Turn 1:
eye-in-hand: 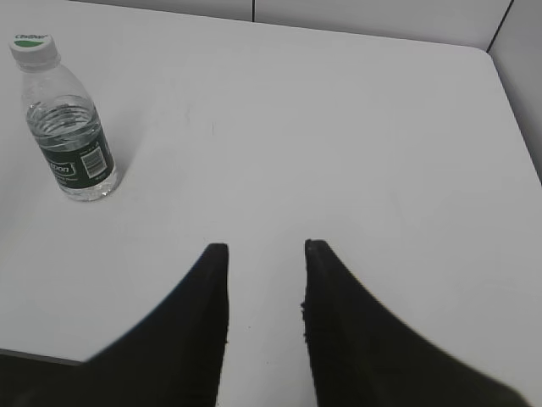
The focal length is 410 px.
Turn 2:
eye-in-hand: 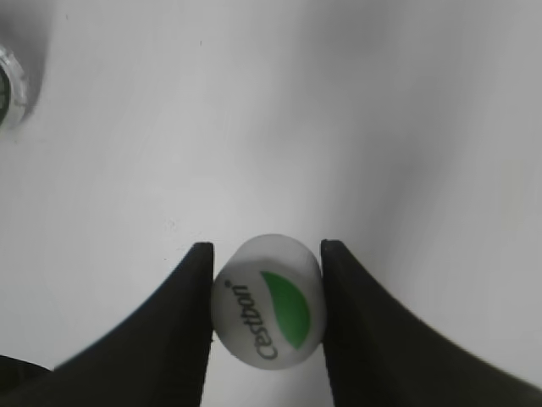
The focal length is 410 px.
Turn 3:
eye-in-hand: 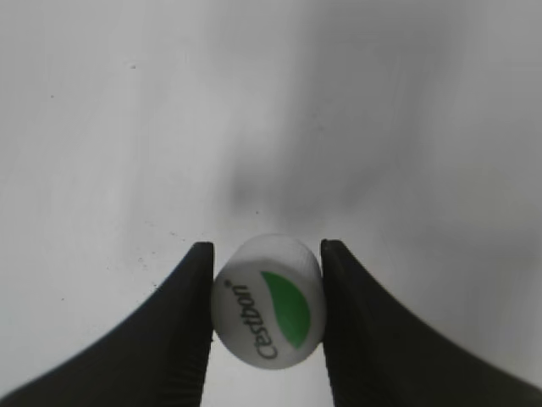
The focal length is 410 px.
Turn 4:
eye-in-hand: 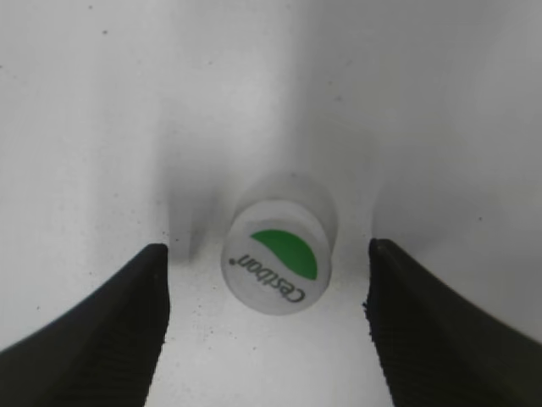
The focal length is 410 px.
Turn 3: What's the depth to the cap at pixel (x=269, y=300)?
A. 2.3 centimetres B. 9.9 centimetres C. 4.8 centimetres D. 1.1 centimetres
B. 9.9 centimetres
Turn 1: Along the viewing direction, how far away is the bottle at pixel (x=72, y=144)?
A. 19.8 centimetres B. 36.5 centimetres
B. 36.5 centimetres
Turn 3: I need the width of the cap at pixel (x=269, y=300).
2.9 centimetres
